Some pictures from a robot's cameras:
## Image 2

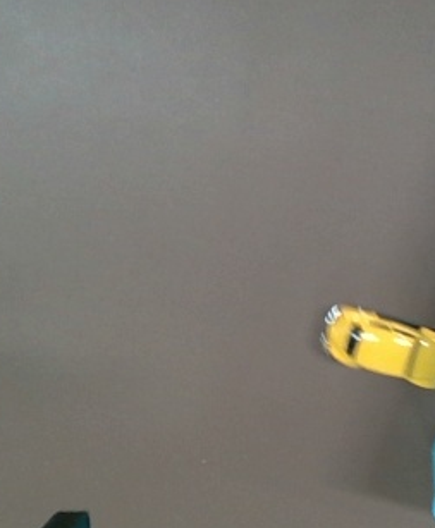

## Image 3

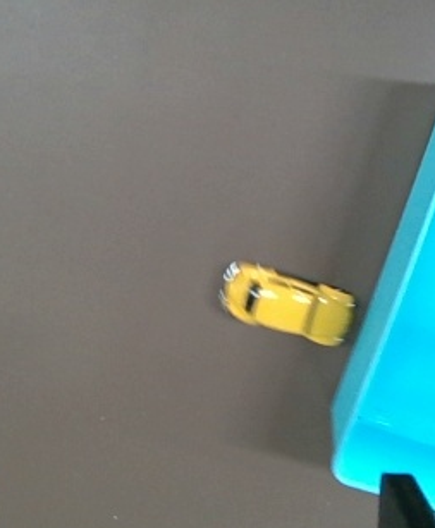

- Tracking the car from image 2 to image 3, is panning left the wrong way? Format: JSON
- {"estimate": "no"}
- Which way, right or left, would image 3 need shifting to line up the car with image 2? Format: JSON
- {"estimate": "right"}
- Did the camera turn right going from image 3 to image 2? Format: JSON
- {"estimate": "no"}
